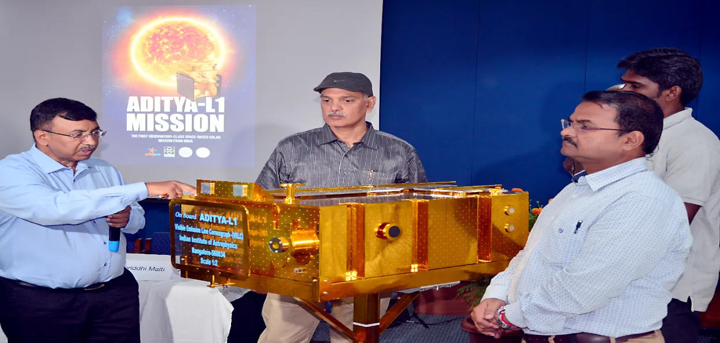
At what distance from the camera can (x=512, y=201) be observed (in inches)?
97.0

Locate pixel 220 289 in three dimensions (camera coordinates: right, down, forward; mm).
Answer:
(-810, 686, 3600)

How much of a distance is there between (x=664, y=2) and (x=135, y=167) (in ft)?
16.6

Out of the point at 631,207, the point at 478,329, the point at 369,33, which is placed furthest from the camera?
the point at 369,33

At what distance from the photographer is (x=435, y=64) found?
5.89 m

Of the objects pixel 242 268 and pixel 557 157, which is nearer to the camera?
pixel 242 268

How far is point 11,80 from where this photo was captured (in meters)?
5.99

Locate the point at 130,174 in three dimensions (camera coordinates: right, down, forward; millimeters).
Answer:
(-2167, 24, 5836)

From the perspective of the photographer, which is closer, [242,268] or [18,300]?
[242,268]

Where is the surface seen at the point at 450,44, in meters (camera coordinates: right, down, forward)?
(0.85, -1.21, 5.86)

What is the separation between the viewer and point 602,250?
1.87m

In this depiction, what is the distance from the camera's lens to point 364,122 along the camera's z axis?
331cm

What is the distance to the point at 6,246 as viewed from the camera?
2.88 meters

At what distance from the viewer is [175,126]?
578 cm

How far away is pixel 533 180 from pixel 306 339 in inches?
137

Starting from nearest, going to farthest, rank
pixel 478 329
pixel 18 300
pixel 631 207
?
pixel 631 207 < pixel 478 329 < pixel 18 300

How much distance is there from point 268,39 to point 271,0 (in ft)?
1.17

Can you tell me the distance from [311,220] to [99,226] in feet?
5.38

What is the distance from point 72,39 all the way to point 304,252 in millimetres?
5012

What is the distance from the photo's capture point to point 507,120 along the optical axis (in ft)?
19.1

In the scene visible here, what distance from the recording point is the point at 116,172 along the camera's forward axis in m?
3.39

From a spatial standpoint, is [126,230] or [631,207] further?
[126,230]

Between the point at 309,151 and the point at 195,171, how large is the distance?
2905 millimetres
